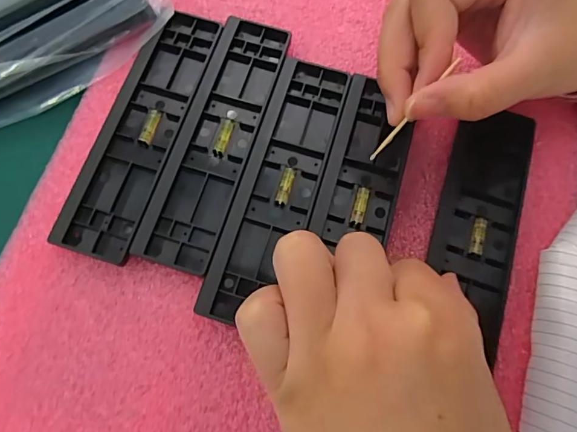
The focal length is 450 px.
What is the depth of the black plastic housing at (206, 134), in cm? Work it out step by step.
Endpoints: (261, 25), (165, 266)
Physical span ≈ 15.1 cm
Apparent span = √((261 − 165)² + (266 − 25)²) = 259 px
Distance = focal length × physical span / apparent span = 450 × 15.1 / 259 = 26.2 cm
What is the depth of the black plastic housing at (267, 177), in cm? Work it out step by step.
Endpoints: (324, 67), (228, 324)
Physical span ≈ 15.4 cm
Apparent span = √((324 − 228)² + (324 − 67)²) = 274 px
Distance = focal length × physical span / apparent span = 450 × 15.4 / 274 = 25.3 cm
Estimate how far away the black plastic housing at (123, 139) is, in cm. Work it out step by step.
Endpoints: (184, 14), (85, 255)
Physical span ≈ 15.2 cm
Apparent span = √((184 − 85)² + (255 − 14)²) = 261 px
Distance = focal length × physical span / apparent span = 450 × 15.2 / 261 = 26.2 cm
